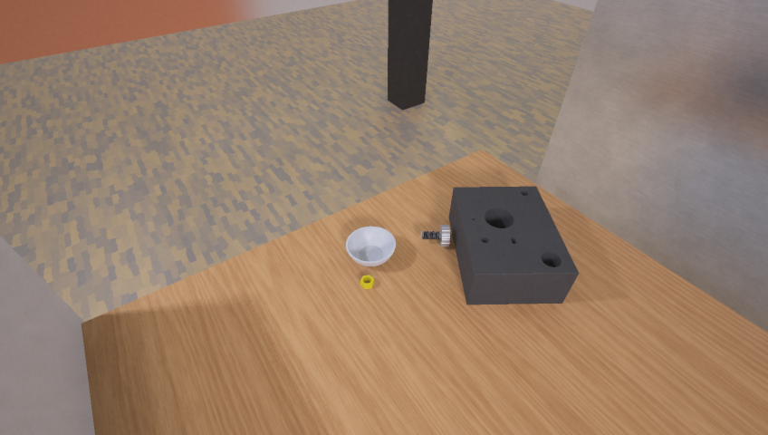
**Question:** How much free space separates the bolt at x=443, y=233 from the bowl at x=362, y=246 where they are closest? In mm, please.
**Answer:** 49

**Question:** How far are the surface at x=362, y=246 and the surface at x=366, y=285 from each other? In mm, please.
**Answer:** 87

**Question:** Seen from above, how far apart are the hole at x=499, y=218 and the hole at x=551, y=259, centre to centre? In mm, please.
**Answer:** 104

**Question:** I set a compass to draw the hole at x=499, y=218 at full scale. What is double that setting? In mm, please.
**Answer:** 47

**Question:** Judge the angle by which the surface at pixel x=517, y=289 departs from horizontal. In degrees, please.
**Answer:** 90

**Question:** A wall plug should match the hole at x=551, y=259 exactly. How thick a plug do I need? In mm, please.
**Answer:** 28

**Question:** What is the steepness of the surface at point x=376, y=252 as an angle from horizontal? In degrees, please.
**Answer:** 1

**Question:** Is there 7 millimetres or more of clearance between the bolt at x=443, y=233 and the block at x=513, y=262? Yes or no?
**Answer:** yes

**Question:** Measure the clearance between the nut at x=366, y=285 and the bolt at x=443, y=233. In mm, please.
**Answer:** 114

